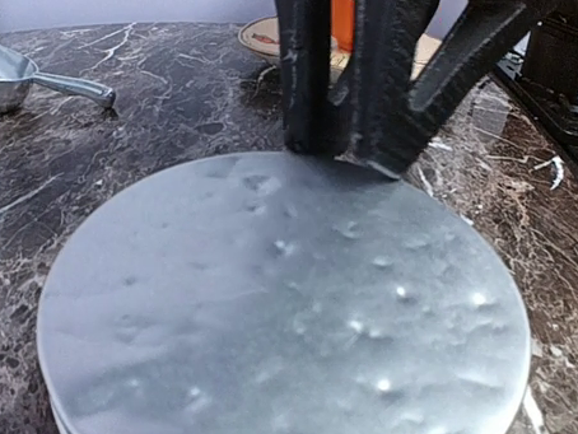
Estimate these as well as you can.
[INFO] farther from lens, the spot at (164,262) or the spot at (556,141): the spot at (556,141)
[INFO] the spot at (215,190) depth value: 8.6 cm
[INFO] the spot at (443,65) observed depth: 9.6 cm
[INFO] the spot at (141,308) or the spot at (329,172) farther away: the spot at (329,172)
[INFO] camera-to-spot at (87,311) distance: 6.0 cm
